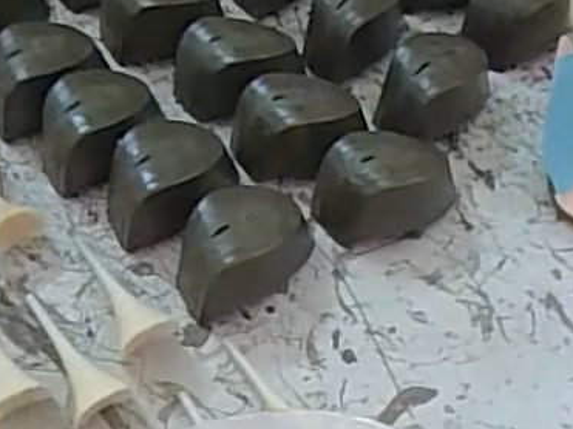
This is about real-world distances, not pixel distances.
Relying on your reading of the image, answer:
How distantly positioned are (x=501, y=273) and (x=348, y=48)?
9.57 inches

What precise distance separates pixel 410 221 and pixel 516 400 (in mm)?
158

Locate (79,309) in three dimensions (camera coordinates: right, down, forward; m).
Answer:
(-0.152, 0.070, 0.656)

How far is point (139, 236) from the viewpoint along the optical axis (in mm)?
675

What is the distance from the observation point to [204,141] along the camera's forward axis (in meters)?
0.685

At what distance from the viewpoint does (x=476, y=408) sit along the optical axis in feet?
1.992

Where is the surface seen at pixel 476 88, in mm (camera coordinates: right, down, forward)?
(154, -101, 732)

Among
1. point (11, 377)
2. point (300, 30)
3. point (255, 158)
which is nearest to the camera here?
point (11, 377)

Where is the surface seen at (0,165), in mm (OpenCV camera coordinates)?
(-234, -39, 745)

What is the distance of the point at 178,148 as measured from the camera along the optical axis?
67.9 cm

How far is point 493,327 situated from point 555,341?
0.045m

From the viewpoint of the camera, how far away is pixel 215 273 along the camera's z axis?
0.615 m

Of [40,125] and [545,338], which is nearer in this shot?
[545,338]

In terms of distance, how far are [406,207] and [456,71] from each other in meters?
0.129

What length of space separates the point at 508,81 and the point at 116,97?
0.349 metres

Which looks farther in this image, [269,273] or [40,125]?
[40,125]

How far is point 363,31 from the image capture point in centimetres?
77.9

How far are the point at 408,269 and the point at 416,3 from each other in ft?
1.021

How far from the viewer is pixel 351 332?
0.648m

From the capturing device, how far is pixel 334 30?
0.779 m

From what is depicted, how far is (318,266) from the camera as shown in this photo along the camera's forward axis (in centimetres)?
68.3

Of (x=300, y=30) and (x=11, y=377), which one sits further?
(x=300, y=30)

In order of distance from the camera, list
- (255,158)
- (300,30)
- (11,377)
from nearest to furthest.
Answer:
(11,377) < (255,158) < (300,30)
